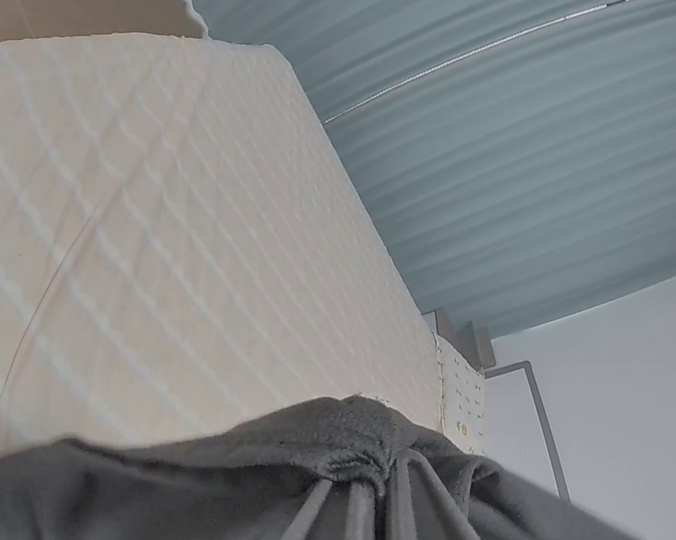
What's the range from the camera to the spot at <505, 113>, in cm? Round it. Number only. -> 154
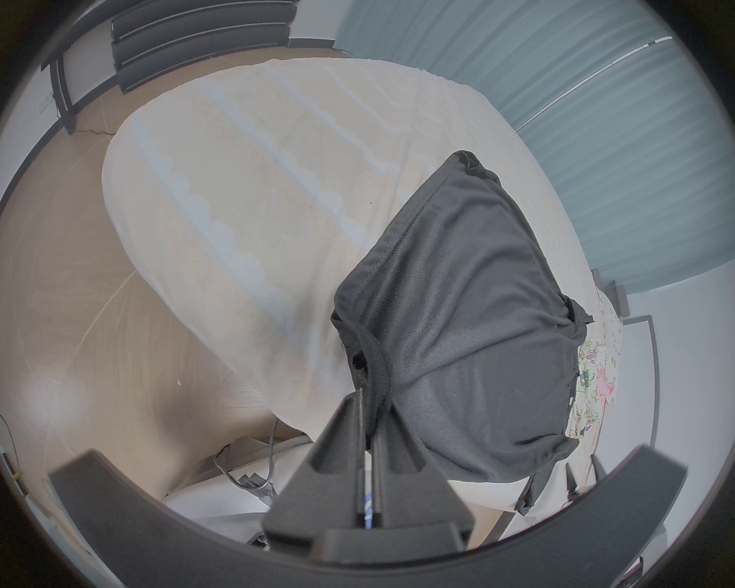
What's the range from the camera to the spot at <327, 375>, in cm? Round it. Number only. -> 12
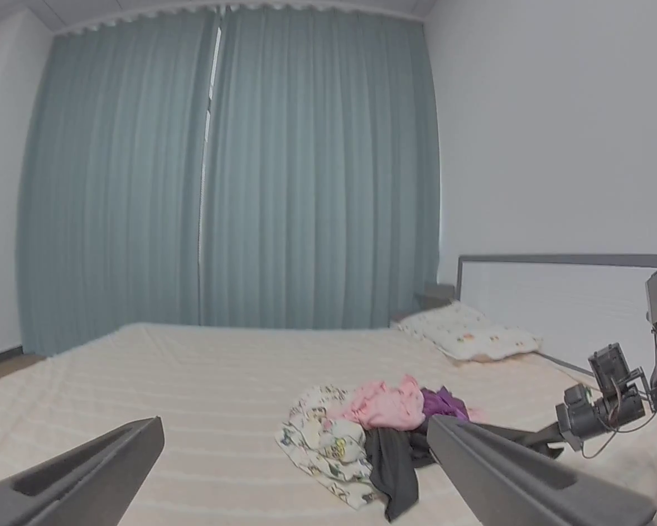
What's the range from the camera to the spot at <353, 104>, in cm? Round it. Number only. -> 199
